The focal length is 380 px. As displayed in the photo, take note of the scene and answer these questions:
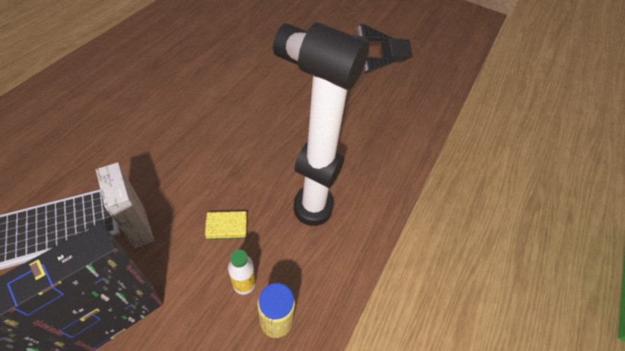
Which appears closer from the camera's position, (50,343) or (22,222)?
(50,343)

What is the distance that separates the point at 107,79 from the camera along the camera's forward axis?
111.7 cm

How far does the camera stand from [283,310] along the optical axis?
24.87 inches

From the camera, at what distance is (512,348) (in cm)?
138.7

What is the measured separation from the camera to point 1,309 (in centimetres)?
48.2

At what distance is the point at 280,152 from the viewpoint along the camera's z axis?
1.01 metres

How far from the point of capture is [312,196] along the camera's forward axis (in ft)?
2.69

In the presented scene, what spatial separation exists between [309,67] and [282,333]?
490 mm

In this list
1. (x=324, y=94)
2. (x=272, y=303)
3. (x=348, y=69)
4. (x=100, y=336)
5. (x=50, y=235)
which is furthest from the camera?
(x=50, y=235)

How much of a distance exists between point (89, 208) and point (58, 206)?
0.07m

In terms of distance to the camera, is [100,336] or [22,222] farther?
[22,222]

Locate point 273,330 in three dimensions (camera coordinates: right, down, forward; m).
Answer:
(-0.071, 0.283, 0.688)

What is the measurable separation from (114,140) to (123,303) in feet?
1.63

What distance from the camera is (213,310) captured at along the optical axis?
763 millimetres

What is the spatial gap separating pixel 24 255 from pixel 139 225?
255mm

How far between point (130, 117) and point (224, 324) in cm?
63.3

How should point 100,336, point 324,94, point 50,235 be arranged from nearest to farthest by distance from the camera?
point 324,94
point 100,336
point 50,235

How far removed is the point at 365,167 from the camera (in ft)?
3.29

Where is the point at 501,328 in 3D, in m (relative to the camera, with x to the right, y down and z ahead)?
(0.713, 0.578, 1.426)

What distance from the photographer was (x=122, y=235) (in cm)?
84.1

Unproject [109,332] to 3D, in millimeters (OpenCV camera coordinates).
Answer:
(-373, 289, 694)

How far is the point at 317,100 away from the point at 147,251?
0.52m
